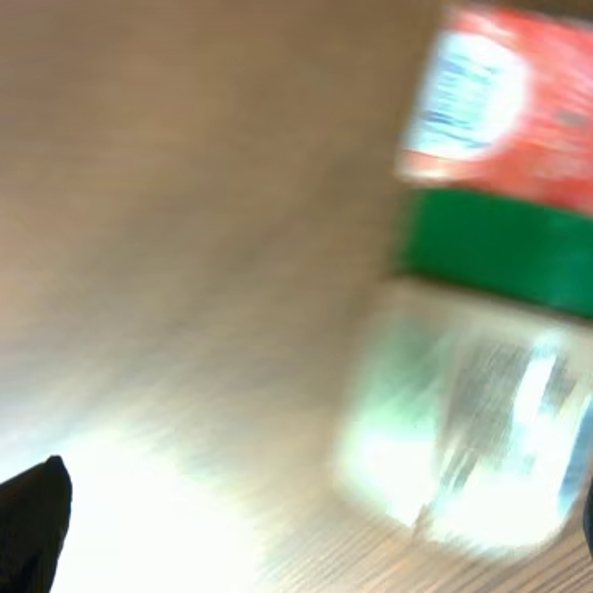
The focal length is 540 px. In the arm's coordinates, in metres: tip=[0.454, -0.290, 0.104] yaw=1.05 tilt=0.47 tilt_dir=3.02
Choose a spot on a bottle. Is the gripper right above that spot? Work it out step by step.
Bottle: pixel (494, 351)
Spot straight below the gripper: (382, 393)
Error right in the picture ≈ 0.038 m
Error up in the picture ≈ 0.017 m
Picture right, in the arm's axes = (cos(yaw), sin(yaw)) = (cos(1.05), sin(1.05)) = (0.498, 0.867)
Picture up, in the arm's axes = (-sin(yaw), cos(yaw)) = (-0.867, 0.498)
Move = error right × picture right + error up × picture up = 0.038 × (0.498, 0.867) + 0.017 × (-0.867, 0.498) = (0.004, 0.041) m
Goal = tip + move = (0.454, -0.290) + (0.004, 0.041) = (0.458, -0.249) m
Distance to move = √(0.004² + 0.041²) = 0.041 m
Lined up (within 0.02 m)? 0.041 ≥ 0.02, so no
